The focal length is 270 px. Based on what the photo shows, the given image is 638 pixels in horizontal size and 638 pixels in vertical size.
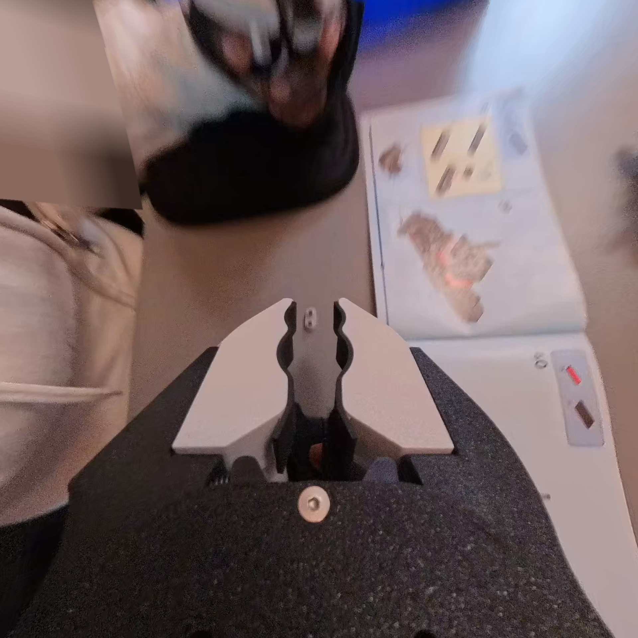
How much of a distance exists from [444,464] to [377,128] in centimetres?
25.4

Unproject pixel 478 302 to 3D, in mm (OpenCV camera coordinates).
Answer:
(108, -11, 182)

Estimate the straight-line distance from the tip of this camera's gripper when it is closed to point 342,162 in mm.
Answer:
129

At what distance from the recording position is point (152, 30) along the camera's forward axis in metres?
0.18

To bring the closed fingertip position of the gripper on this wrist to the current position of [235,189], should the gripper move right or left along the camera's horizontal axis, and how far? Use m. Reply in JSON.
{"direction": "left", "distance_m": 0.064}

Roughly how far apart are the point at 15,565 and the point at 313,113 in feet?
1.68

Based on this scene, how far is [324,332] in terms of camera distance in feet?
0.64

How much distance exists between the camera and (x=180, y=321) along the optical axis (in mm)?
215

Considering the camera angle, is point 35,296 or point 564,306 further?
point 564,306

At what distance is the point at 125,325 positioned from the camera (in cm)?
21.3

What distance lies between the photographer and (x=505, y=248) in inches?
7.36

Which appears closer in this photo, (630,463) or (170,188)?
(630,463)

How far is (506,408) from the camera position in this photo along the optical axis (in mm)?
166

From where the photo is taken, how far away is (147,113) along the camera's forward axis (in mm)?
203

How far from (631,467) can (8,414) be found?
0.32 meters

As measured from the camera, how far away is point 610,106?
0.20m

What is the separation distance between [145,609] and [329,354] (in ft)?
0.52

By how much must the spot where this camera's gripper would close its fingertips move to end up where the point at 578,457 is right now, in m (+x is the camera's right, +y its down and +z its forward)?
(0.152, 0.089, 0.011)

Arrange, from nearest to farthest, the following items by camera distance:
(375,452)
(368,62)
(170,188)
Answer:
(375,452)
(170,188)
(368,62)

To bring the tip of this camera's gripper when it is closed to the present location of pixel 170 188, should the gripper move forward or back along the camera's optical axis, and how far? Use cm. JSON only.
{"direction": "forward", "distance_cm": 7.6}

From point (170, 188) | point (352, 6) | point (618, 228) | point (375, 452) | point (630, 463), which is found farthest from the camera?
point (170, 188)

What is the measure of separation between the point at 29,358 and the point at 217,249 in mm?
134

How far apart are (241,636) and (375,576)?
20mm

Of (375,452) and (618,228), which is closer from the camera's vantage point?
(375,452)

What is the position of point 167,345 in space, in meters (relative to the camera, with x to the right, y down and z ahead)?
(-0.120, 0.021, 0.212)

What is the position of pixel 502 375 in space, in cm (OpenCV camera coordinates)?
(11.7, 3.6, 17.0)

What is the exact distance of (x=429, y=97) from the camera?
8.80 inches
